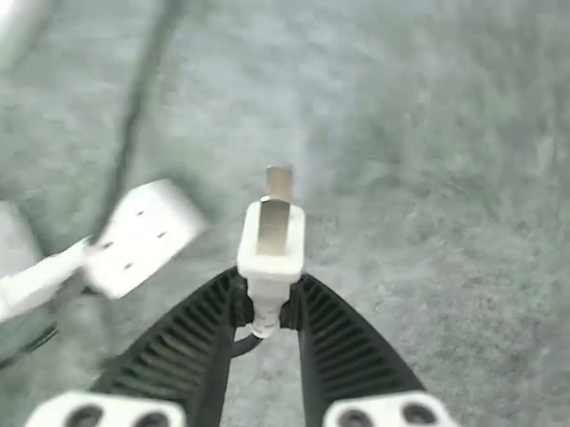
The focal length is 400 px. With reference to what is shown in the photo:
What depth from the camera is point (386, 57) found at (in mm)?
165

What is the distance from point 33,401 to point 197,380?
0.18 m

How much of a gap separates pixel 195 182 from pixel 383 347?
0.12 metres

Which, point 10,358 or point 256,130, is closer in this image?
point 256,130

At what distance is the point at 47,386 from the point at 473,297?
0.22 m

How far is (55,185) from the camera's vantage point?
18.4 centimetres

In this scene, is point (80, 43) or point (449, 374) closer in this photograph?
point (80, 43)

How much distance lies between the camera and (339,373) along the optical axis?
8.7 cm

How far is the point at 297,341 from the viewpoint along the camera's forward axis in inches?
7.79

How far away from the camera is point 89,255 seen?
169 millimetres

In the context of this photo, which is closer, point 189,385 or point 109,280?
point 189,385

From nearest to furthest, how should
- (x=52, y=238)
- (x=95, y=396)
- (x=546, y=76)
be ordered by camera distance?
1. (x=95, y=396)
2. (x=546, y=76)
3. (x=52, y=238)

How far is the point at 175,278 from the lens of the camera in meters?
0.19

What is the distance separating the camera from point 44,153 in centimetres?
18.0

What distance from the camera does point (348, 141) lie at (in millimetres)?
173

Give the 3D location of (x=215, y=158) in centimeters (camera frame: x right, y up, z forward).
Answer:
(-3.5, 2.4, 17.8)

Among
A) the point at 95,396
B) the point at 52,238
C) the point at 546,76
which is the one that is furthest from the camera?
the point at 52,238

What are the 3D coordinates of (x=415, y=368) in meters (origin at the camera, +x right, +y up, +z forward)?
(0.060, -0.077, 0.199)

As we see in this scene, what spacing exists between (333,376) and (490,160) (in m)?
0.13

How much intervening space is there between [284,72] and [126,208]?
0.09 meters

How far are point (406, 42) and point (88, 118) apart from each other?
13.9 cm

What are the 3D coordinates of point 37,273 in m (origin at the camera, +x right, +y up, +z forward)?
(-0.104, -0.024, 0.165)

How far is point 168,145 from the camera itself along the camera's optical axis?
17.7 cm
